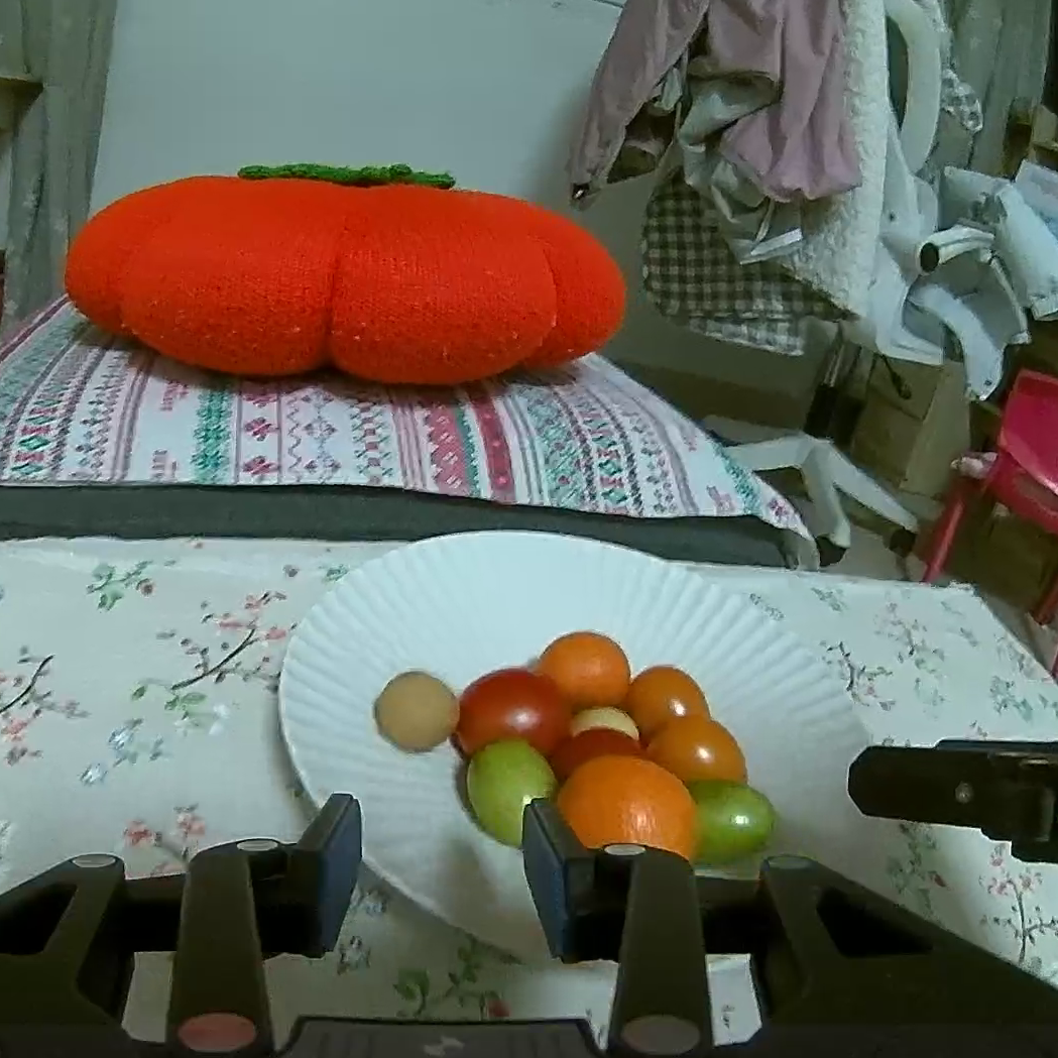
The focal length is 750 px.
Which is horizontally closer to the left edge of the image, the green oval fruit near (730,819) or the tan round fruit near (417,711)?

the tan round fruit

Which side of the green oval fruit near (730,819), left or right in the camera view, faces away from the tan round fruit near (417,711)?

right

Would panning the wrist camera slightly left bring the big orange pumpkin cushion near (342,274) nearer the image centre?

yes

